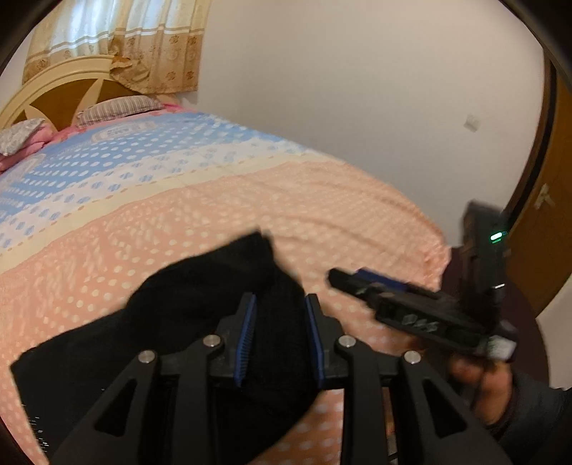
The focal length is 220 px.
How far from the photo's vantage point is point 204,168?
0.46 metres

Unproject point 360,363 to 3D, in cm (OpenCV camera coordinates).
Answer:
(2.6, 3.8, 6.1)

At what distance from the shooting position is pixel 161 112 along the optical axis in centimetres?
101.0

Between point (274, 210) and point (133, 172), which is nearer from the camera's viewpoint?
point (274, 210)

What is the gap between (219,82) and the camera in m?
1.57

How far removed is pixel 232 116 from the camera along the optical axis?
1.92 metres

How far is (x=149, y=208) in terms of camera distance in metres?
0.30

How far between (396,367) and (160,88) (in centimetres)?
194.0

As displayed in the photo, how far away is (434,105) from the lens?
0.79 m

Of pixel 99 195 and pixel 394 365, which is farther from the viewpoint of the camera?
pixel 99 195

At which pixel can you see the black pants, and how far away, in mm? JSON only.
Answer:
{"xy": [200, 321], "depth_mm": 125}

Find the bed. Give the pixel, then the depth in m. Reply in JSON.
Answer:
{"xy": [250, 200], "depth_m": 0.356}

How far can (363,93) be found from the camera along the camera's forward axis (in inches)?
40.91

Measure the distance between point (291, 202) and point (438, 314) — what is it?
296mm

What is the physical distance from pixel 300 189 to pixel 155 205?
0.27 m

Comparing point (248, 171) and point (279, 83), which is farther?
point (279, 83)

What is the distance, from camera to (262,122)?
170.4 centimetres

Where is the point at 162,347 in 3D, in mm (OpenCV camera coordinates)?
(-68, 59, 104)

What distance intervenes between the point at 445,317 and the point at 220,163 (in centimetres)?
52.7
